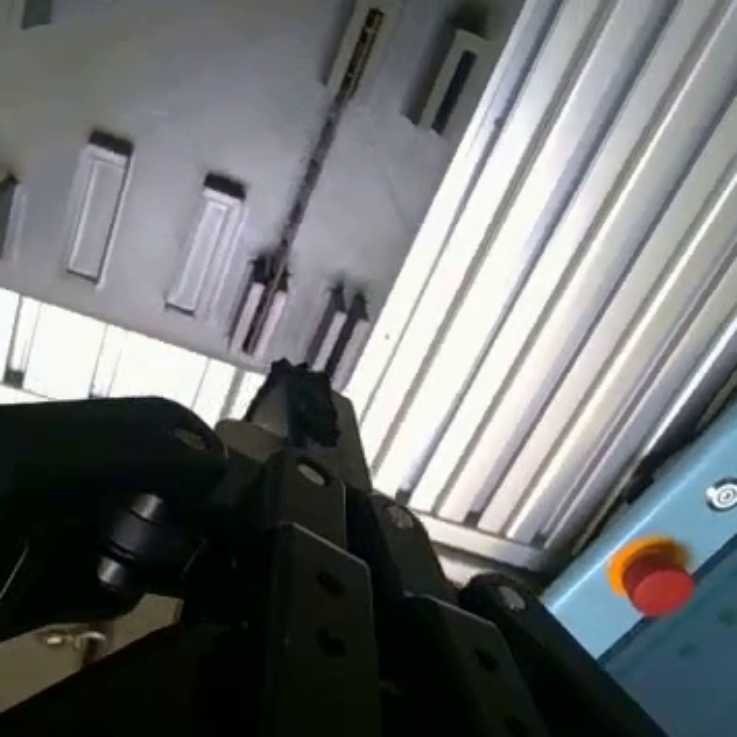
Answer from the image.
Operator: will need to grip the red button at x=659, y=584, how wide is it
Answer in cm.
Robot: 3.0 centimeters
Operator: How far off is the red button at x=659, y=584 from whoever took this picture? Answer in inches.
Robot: 14.5 inches
